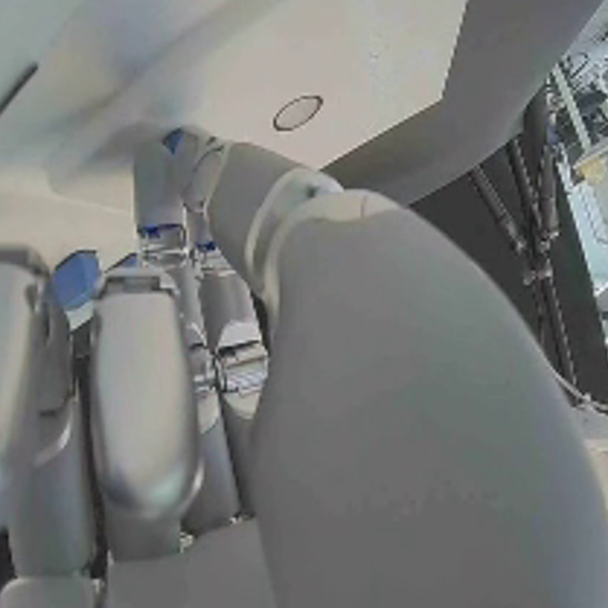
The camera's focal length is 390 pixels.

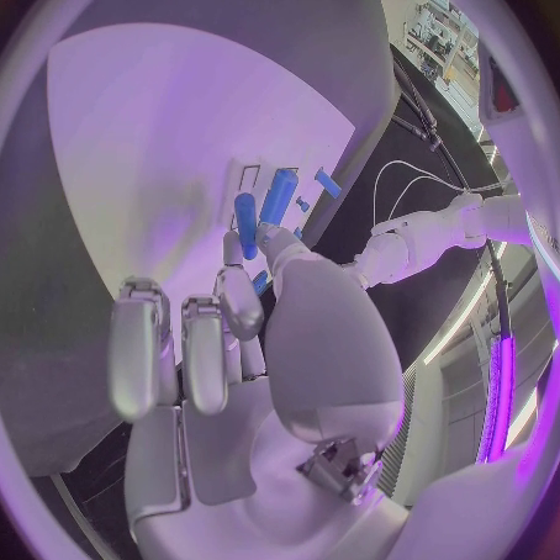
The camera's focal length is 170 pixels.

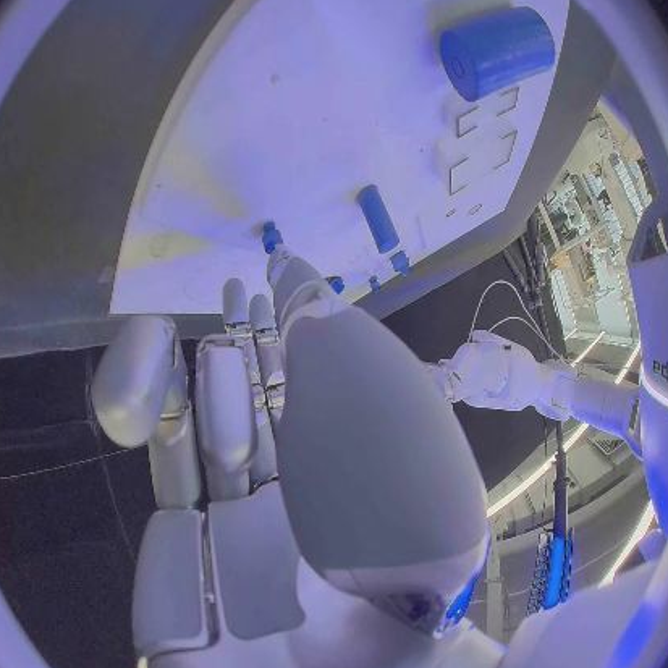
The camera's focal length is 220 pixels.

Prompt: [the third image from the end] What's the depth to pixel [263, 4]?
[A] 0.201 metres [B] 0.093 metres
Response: B

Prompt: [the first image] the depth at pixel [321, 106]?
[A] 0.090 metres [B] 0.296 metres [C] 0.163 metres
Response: C

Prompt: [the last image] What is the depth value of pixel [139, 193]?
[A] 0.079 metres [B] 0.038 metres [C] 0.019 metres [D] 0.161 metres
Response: A

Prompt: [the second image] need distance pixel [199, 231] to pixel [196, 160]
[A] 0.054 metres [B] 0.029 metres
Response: A

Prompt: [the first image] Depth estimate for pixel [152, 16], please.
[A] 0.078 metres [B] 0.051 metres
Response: A

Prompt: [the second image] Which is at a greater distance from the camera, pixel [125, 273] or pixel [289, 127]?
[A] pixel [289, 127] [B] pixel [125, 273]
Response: A

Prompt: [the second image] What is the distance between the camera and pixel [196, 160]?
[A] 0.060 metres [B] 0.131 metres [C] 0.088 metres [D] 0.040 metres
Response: C

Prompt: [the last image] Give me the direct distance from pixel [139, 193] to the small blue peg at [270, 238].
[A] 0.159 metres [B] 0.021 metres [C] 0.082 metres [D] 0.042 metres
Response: C

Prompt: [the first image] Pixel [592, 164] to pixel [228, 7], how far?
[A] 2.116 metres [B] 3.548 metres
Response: B

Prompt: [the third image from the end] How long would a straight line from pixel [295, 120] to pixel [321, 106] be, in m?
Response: 0.013 metres

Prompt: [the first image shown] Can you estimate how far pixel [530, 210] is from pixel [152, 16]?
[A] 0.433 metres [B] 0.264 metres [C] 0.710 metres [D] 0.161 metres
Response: C

